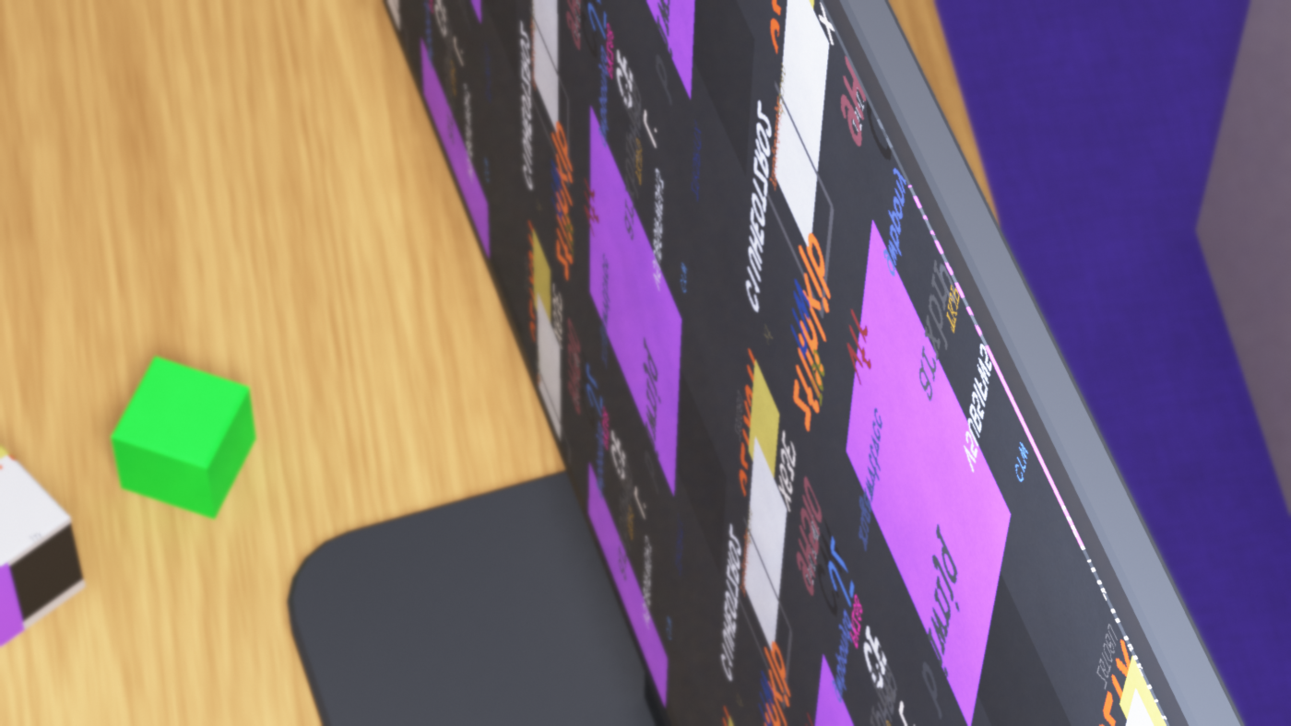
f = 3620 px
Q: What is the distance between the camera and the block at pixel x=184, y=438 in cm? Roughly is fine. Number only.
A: 107
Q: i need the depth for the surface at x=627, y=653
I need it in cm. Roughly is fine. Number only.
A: 106
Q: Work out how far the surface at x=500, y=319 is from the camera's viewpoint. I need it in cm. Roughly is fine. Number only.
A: 114
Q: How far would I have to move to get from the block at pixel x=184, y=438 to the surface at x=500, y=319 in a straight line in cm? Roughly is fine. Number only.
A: 12
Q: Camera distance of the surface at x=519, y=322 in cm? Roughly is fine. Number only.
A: 102
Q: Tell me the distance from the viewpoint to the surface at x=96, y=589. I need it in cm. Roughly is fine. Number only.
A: 108
